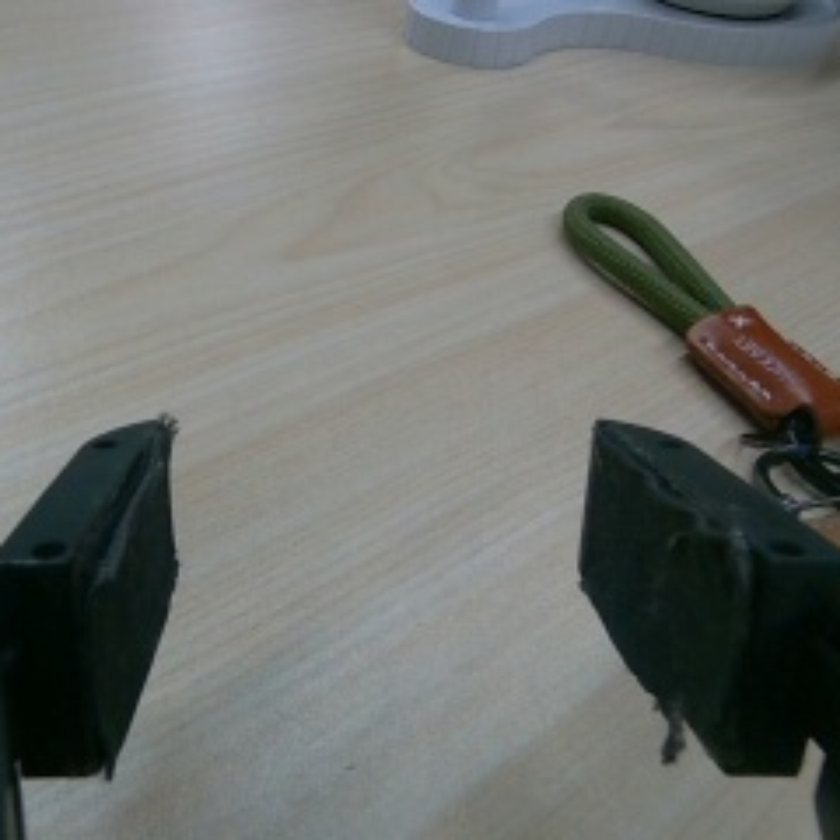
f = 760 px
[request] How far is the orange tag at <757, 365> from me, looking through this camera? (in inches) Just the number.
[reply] 7.0
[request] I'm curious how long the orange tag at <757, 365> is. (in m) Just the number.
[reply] 0.041
